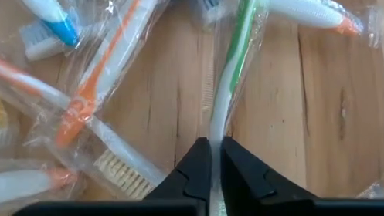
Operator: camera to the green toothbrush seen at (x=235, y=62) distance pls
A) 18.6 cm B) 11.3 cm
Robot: B)
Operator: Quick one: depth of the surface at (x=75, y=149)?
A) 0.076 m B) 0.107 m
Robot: B)
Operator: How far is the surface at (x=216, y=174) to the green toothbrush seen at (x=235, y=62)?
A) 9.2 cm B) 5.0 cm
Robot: B)
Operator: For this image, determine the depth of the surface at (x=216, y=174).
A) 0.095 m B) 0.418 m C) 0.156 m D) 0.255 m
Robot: A)
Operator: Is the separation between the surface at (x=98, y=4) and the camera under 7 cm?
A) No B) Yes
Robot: A)
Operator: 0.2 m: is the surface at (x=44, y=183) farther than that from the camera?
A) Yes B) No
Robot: B)
